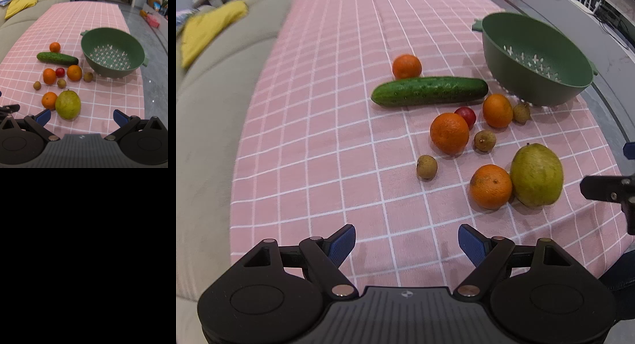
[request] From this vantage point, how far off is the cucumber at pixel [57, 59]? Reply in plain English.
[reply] 29.4 centimetres from the camera.
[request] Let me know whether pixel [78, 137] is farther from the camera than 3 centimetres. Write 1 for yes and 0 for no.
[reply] 1
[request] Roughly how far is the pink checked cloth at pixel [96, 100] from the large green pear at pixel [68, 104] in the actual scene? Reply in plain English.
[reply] approx 9.3 centimetres
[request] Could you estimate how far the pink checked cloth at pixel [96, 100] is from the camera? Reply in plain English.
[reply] The pink checked cloth at pixel [96, 100] sits about 26.2 centimetres away.
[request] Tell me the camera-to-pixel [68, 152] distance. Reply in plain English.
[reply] 4.2 centimetres.
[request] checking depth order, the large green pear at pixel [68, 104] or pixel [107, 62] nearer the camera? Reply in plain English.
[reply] The large green pear at pixel [68, 104] is closer to the camera.
